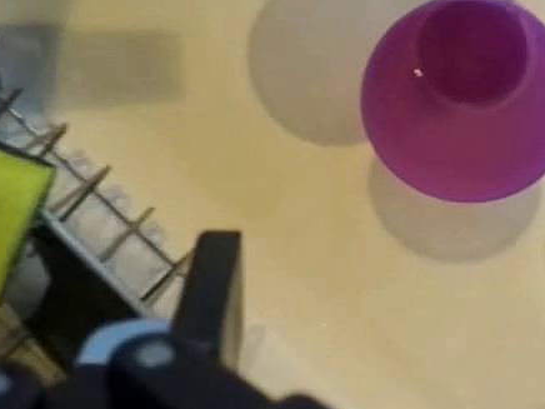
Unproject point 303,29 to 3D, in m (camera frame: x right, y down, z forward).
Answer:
(0.014, -0.081, 0.420)

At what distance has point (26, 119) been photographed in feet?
1.541

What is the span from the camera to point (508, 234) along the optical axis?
42.8cm

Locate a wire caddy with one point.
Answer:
(88, 191)

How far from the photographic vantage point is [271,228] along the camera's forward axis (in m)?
0.459

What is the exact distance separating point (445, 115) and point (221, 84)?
0.356ft

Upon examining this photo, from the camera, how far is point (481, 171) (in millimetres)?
406

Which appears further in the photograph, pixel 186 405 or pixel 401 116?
pixel 401 116

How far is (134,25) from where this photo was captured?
1.447 feet

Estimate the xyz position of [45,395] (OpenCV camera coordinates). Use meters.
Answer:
(-0.027, 0.023, 0.114)

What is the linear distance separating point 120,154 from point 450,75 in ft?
0.561

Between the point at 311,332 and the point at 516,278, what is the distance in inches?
4.22

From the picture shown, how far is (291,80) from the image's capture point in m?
0.430

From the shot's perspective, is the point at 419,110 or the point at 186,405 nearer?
the point at 186,405

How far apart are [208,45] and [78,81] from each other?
2.83 inches

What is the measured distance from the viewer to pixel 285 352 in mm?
475

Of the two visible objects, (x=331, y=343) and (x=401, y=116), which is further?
(x=331, y=343)

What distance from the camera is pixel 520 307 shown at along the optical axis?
1.442ft

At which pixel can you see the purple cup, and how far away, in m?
(468, 98), 0.405 m
